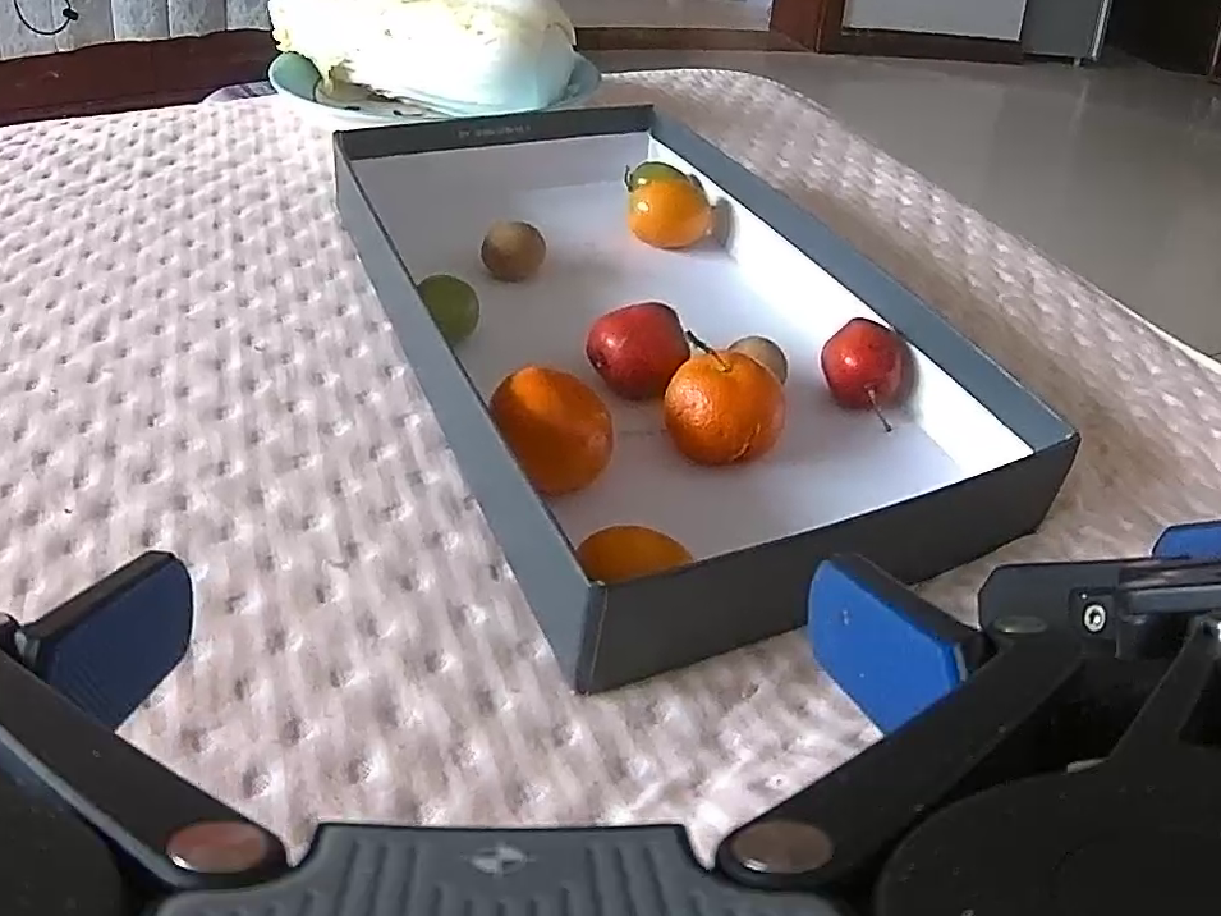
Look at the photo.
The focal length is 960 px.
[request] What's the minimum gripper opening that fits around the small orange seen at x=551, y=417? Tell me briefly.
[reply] About 31 mm.
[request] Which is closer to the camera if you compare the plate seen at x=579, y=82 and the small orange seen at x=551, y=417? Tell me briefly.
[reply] The closer one is the small orange.
